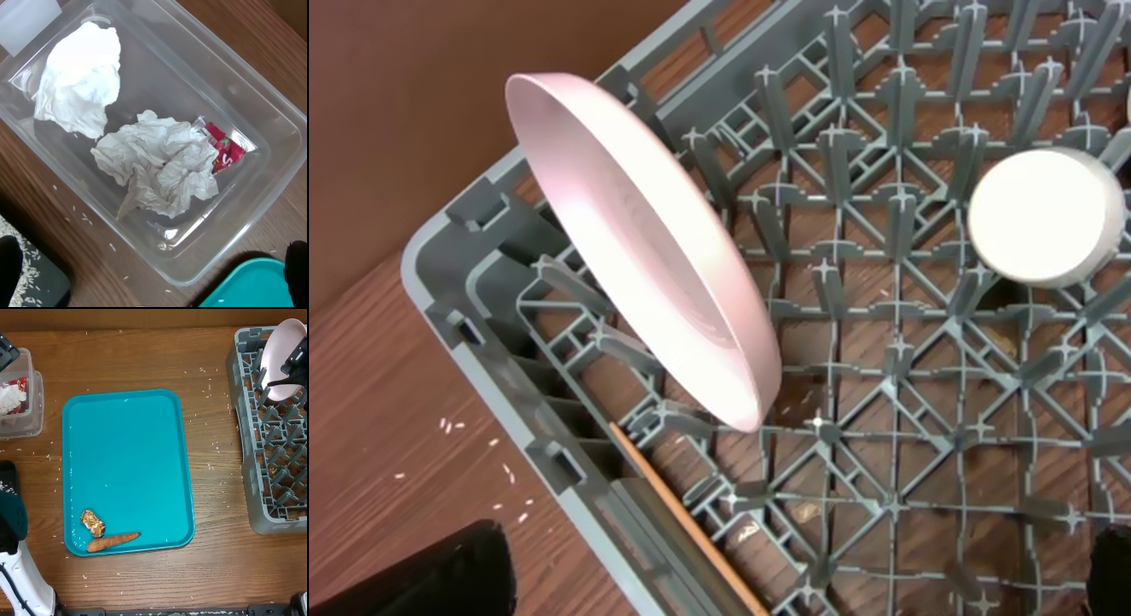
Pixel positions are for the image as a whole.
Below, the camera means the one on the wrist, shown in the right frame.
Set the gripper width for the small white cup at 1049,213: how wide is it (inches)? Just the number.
2.7

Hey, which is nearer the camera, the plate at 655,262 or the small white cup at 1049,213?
small white cup

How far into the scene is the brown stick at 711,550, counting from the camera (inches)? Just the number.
13.5

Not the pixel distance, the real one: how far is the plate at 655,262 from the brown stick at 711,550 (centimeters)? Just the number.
16.4

